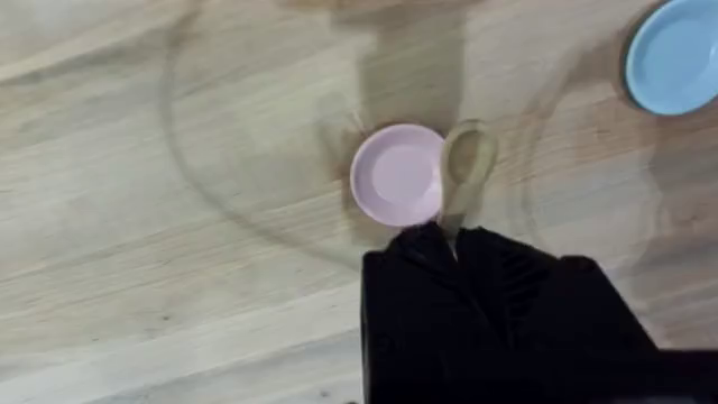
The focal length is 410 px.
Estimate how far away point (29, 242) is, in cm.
32.1
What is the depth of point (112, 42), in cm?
27.4
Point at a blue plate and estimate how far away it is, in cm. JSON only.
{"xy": [671, 60], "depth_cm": 28.6}
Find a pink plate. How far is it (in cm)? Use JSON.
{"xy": [397, 158], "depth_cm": 30.2}
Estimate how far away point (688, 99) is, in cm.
29.1
